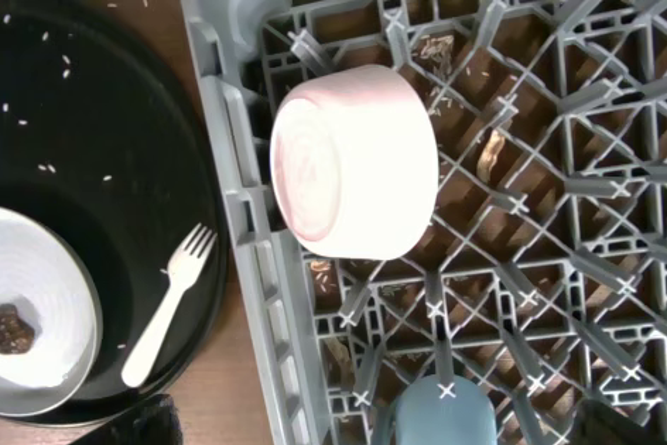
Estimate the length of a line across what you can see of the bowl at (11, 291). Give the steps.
Real span ≈ 18.2 cm
Endpoints: (11, 212), (11, 416)
Apparent span = 416 − 212 = 204 px
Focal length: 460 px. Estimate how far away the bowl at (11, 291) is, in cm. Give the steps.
Depth = focal length × real span ÷ apparent span = 460 × 18.2 ÷ 204 = 41.0 cm
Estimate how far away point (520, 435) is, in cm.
36.0
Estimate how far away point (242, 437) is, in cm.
40.5
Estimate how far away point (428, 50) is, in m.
0.323
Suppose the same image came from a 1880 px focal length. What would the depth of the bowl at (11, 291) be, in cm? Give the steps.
Depth = focal length × real span ÷ apparent span = 1880 × 18.2 ÷ 204 = 167.7 cm
